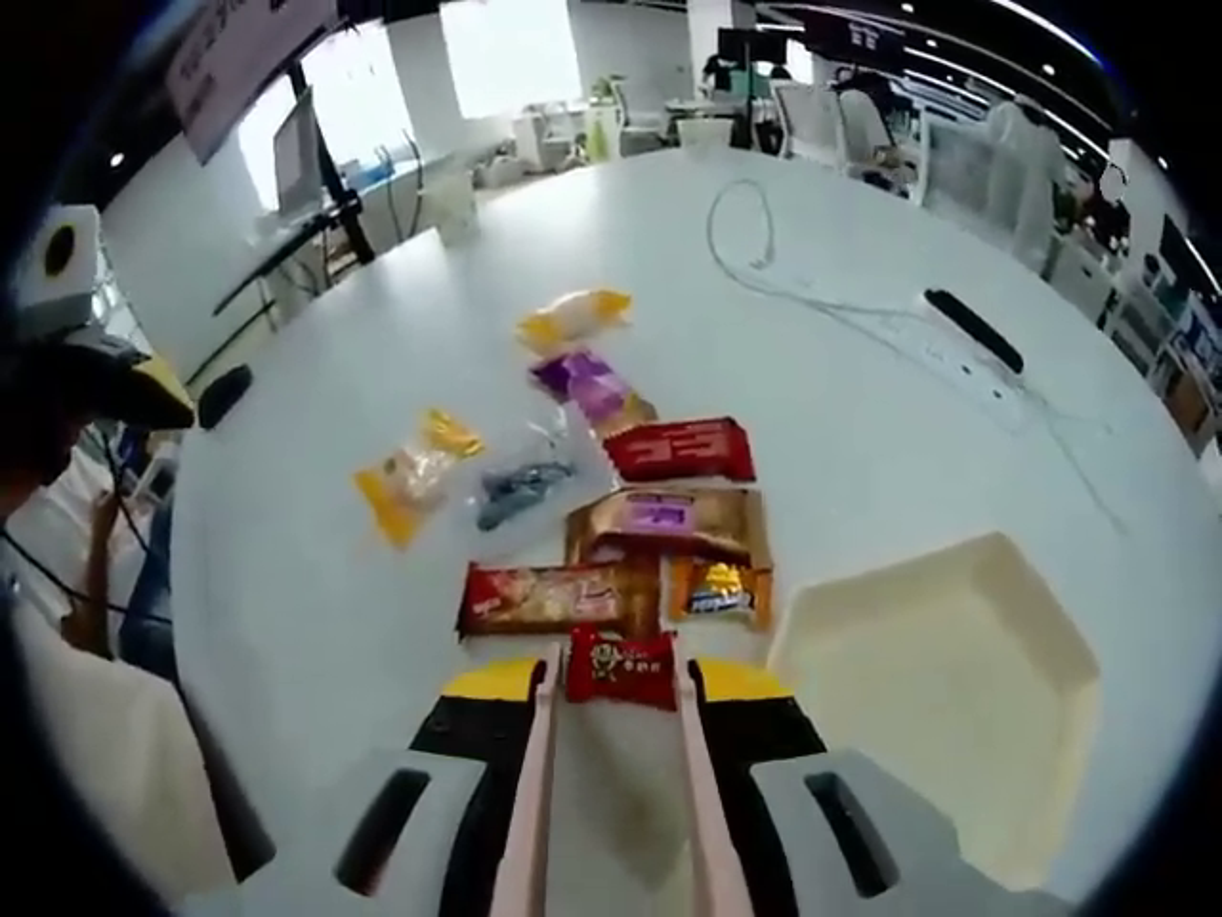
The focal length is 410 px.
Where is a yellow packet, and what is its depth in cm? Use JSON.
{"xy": [569, 318], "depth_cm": 25.2}
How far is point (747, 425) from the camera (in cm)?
20.8
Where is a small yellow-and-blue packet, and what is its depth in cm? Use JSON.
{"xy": [718, 589], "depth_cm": 15.1}
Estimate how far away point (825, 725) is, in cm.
11.7
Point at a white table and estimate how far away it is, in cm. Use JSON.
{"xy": [860, 440], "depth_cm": 19.5}
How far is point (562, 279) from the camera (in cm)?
32.0
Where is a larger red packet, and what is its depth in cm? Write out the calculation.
Pixel: (680, 449)
Endpoints: (604, 449), (749, 449)
Size in the image = 749 − 604 = 145 px
Actual size ≈ 7.1 cm
Depth = focal length × actual size / size in the image = 410 × 7.1 / 145 = 20.1 cm
